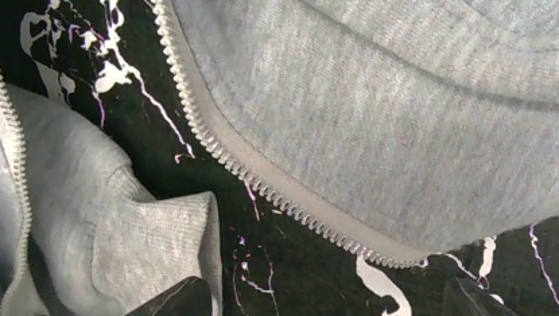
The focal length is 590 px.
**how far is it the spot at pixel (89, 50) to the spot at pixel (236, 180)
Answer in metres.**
Close to 0.081 metres.

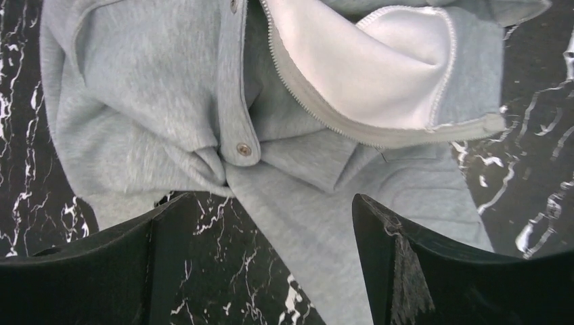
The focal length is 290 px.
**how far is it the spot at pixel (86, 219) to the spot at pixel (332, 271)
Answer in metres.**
Close to 0.337 metres.

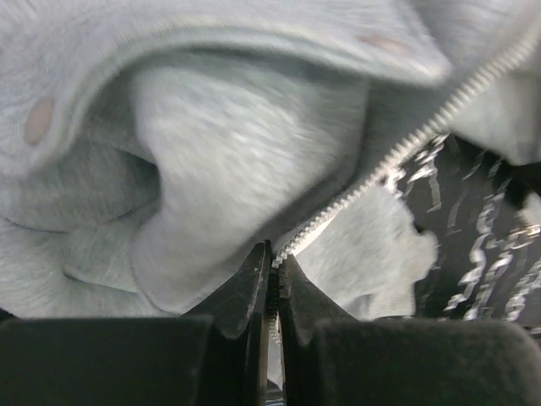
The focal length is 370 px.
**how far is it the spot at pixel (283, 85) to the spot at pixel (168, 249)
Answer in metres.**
Close to 0.081 metres.

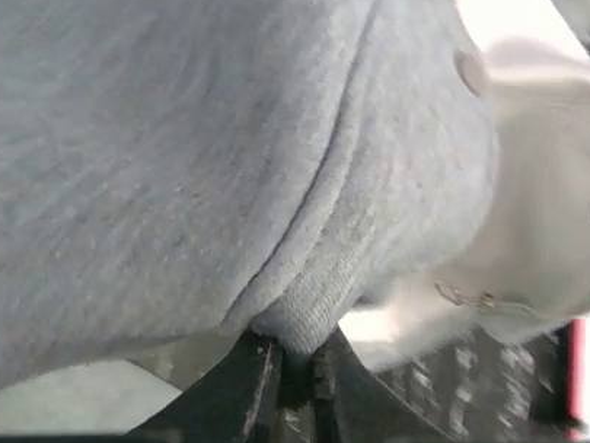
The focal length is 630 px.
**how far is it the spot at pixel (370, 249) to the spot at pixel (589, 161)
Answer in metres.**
Close to 0.308 metres.

